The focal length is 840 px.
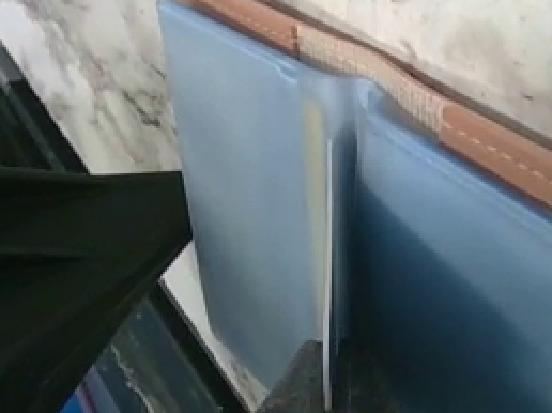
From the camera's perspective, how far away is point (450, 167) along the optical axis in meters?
0.120

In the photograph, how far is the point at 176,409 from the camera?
35.3 centimetres

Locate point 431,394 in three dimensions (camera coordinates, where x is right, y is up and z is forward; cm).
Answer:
(2.6, -3.1, 13.8)

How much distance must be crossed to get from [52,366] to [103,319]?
0.017m

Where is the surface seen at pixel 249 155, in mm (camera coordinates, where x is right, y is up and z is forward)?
(-5, 10, 173)

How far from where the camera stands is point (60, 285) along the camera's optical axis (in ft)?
0.663

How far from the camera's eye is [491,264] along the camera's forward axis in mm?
117

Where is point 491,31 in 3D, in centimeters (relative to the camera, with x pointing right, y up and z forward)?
(3.0, 2.4, 11.5)

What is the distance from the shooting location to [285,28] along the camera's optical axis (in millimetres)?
158

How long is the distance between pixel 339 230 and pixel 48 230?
0.093m

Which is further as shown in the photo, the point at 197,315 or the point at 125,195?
the point at 197,315

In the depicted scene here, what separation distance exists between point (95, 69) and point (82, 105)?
38 millimetres

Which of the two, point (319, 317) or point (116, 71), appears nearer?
point (319, 317)

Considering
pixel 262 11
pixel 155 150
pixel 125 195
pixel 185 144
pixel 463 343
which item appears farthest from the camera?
pixel 155 150

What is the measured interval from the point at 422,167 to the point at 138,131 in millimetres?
168

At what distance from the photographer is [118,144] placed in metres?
0.306

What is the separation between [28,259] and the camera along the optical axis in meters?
0.203

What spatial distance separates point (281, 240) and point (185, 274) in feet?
0.372

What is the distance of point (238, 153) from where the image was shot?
17.7 centimetres

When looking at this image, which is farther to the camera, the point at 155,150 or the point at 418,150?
the point at 155,150

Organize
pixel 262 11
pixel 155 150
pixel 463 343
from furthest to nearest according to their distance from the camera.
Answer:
pixel 155 150
pixel 262 11
pixel 463 343

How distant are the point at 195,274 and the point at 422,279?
0.480 feet

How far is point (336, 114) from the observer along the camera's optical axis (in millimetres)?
143
